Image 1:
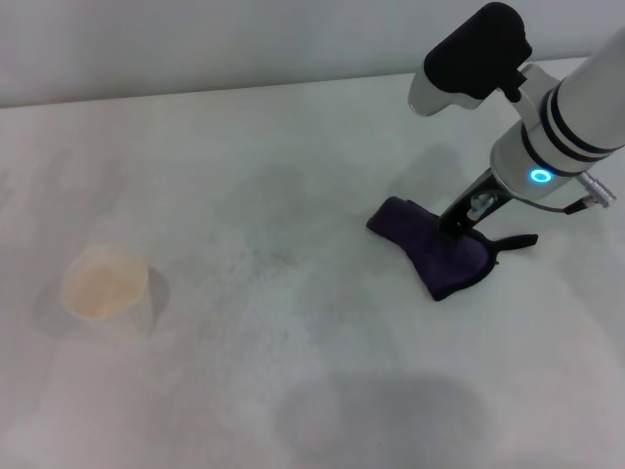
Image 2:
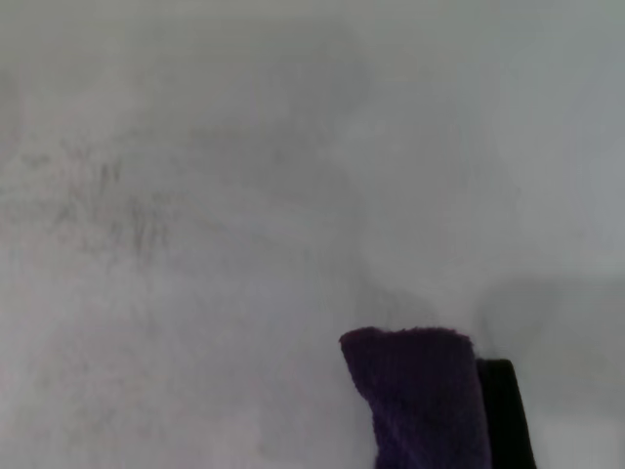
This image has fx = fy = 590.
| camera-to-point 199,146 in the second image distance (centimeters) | 25.4 |
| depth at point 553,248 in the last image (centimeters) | 24.2 |
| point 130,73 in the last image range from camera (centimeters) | 26.5 |
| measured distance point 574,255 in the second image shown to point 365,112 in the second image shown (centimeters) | 10.6 |
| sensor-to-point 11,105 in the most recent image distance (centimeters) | 25.8 |
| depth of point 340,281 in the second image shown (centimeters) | 23.6 |
